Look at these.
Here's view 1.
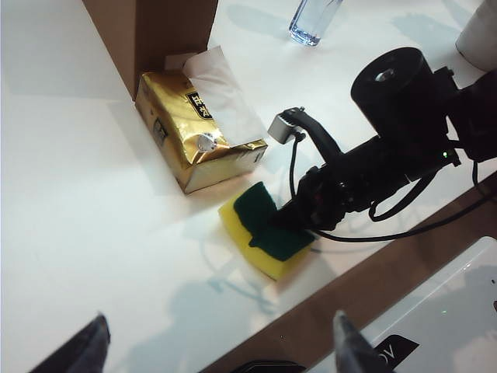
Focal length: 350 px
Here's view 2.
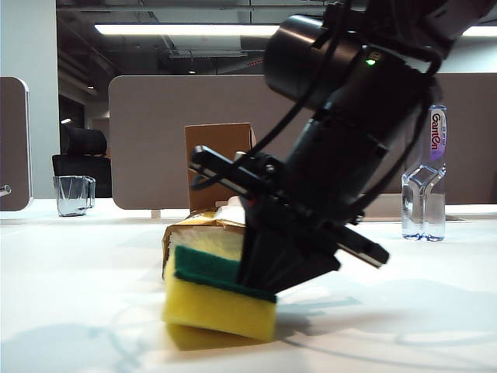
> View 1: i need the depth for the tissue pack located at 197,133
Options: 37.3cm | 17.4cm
37.3cm
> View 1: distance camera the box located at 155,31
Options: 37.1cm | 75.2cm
37.1cm
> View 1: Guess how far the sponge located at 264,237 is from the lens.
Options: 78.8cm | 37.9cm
37.9cm
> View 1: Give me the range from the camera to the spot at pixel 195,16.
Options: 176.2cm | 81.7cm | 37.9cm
37.9cm
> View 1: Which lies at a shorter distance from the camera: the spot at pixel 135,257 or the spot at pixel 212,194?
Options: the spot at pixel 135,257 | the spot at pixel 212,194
the spot at pixel 135,257
